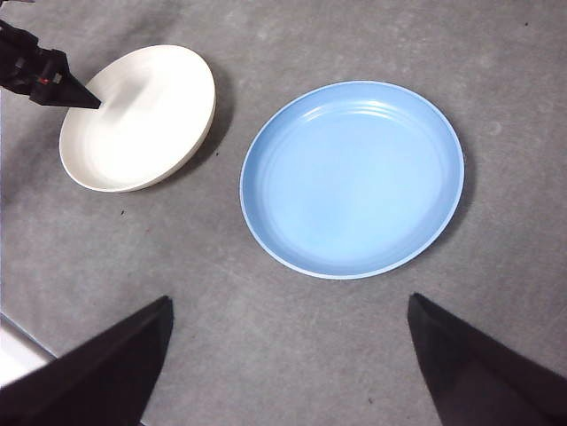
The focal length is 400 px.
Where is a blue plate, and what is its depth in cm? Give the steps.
Location: (352, 178)
Edges: (240, 180), (464, 180)
Span in pixels = 464 − 240 = 224 px
Real span ≈ 19.9 cm
Distance = focal length × real span ÷ span in pixels = 400 × 19.9 ÷ 224 = 35.5 cm
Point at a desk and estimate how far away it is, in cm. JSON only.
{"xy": [265, 356], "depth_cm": 33.8}
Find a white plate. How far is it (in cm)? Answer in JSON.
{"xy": [138, 114], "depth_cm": 48.9}
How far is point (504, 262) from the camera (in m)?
0.318
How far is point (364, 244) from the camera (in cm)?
35.0
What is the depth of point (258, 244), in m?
0.382
